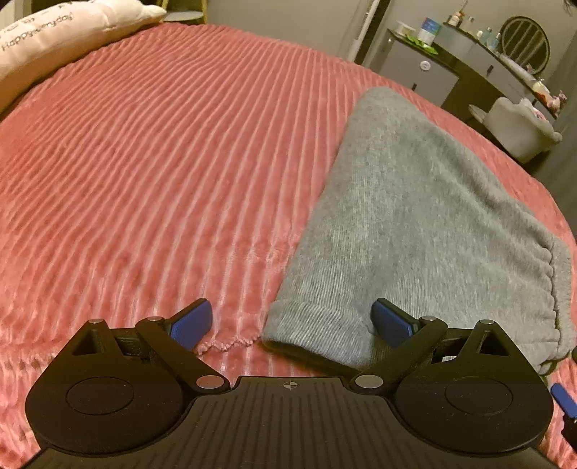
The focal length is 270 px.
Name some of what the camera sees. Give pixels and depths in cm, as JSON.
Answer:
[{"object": "pink ribbed blanket", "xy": [162, 162], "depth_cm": 22.7}, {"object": "ribbed cuff", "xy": [309, 324], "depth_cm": 13.6}]

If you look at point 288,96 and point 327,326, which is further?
point 288,96

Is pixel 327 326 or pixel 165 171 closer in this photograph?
pixel 327 326

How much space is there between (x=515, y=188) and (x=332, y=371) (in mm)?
595

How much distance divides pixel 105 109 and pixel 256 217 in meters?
0.25

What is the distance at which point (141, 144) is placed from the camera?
23.5 centimetres

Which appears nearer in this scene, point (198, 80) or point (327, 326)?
point (327, 326)

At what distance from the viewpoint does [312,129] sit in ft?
1.00

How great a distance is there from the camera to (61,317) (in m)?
0.13

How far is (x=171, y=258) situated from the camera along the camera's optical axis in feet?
0.59

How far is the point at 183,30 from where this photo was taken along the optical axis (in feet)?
1.45

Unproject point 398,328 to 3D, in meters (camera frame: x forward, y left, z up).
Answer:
(0.113, -0.050, -0.040)

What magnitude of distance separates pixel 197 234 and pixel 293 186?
97mm

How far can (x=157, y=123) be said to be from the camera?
256mm

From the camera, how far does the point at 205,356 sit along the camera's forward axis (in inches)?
5.90

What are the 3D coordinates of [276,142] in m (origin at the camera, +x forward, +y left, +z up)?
(0.275, 0.011, 0.104)

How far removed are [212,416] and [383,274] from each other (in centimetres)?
13.9

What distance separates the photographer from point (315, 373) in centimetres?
15.2
